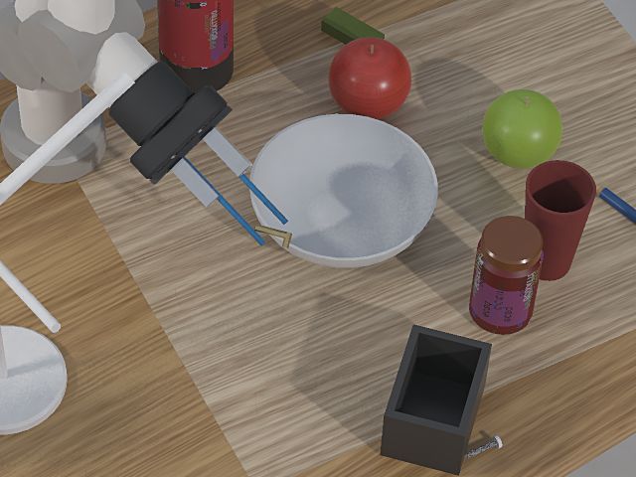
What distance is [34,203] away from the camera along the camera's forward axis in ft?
6.92

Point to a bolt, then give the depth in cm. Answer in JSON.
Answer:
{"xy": [486, 446], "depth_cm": 194.5}

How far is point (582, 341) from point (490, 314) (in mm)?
96

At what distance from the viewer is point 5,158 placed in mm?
2137

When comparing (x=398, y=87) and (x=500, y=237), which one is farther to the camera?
(x=398, y=87)

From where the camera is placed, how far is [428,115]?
2.19 m

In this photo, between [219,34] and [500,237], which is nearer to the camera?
[500,237]

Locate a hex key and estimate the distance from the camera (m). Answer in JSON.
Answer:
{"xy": [275, 234], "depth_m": 1.970}

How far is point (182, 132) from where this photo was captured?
76.59 inches

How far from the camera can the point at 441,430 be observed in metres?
1.89

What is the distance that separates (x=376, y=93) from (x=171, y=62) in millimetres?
212

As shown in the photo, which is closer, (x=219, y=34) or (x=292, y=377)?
(x=292, y=377)

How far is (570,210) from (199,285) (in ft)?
1.18

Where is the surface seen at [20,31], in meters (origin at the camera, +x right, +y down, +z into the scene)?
(-0.270, -0.188, 1.956)

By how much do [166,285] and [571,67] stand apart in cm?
50.1

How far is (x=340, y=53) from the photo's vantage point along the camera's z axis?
2.15 m

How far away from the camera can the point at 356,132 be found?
2.13 m

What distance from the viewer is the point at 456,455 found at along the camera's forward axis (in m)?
1.91

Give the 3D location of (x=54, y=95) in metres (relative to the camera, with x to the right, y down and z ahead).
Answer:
(-0.251, -0.136, 2.053)
